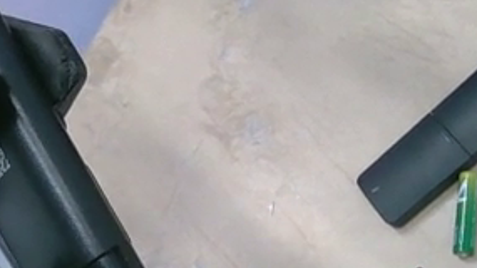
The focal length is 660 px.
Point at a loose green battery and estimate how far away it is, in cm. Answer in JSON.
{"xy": [464, 213], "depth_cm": 33.2}
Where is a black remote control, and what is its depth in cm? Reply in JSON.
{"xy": [2, 154], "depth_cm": 14.3}
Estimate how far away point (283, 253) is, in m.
0.405
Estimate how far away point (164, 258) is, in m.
0.467
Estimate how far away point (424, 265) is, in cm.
34.7
